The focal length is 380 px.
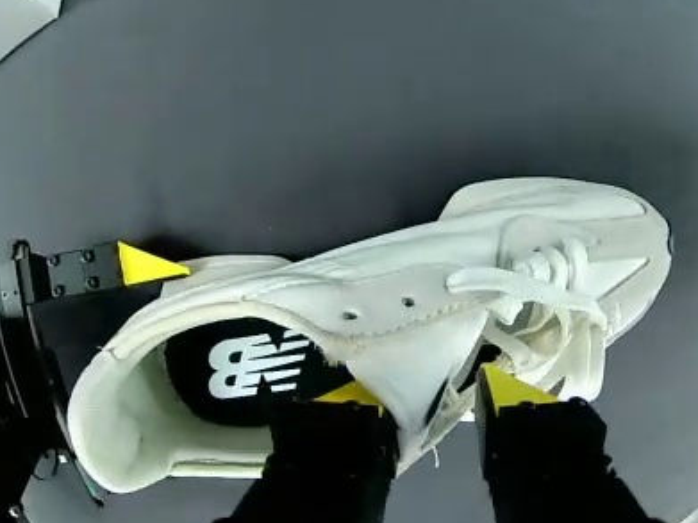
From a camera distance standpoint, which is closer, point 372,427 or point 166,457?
point 372,427

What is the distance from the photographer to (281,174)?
0.19 metres

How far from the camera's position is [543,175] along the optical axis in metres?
0.19

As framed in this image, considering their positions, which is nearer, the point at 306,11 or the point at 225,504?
the point at 306,11

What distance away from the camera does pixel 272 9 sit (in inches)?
6.88

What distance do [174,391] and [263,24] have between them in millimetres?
197

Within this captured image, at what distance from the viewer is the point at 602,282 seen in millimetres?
132

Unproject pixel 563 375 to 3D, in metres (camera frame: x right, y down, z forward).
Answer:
(0.083, 0.048, 0.128)

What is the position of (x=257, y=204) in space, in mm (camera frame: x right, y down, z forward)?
(-49, -29, 193)

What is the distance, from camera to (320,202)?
19.3 centimetres

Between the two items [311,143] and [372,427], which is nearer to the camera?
[372,427]

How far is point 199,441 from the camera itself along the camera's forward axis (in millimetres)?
145

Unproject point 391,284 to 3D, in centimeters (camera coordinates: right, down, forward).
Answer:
(1.3, 0.7, 11.0)

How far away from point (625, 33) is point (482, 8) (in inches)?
4.43

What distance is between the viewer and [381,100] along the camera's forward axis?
18.4cm

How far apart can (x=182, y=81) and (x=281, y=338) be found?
149 millimetres

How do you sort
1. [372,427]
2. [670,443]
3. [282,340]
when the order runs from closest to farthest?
[372,427]
[282,340]
[670,443]

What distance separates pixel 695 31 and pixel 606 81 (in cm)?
13.9

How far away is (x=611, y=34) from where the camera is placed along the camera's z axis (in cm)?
17.1

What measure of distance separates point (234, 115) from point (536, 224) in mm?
159

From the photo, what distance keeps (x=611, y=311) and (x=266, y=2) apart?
0.24 metres

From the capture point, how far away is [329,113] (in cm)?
18.5

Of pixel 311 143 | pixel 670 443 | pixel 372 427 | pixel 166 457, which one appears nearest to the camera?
pixel 372 427
